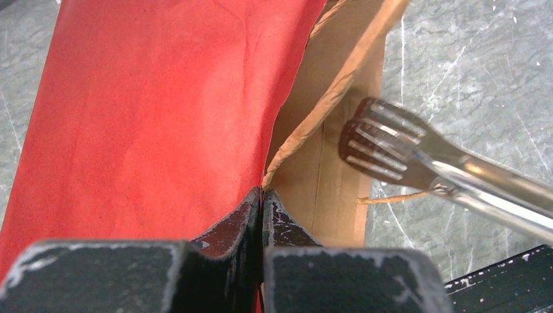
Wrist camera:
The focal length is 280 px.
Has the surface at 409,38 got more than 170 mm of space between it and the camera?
Yes.
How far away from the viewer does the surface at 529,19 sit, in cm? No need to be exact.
About 38 cm.
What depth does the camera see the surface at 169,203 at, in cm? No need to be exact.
About 28 cm.
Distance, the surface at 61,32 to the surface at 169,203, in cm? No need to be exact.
About 21 cm.
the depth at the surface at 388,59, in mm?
About 361 mm.
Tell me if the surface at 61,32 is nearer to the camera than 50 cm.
Yes.
